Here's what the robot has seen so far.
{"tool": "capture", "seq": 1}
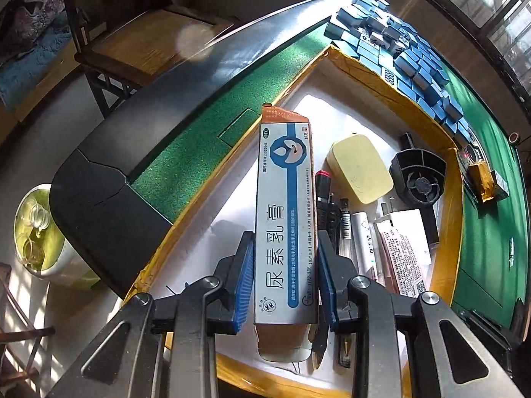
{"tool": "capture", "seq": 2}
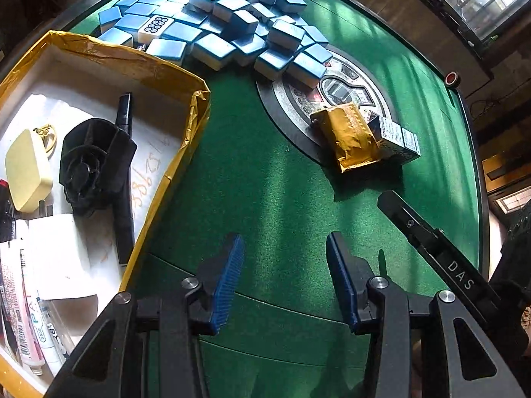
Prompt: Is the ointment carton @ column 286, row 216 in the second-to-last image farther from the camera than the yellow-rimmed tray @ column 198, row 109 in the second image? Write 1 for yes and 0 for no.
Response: 0

